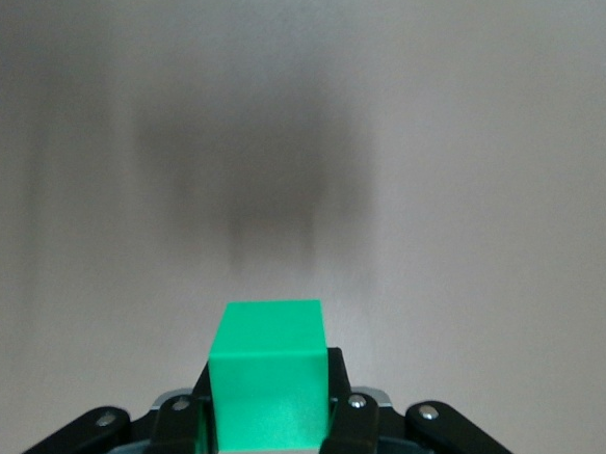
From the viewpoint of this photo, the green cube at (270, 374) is 12.2 cm away.
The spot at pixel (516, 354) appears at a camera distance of 25.9 cm.
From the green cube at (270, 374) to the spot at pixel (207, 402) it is 2.1 cm.
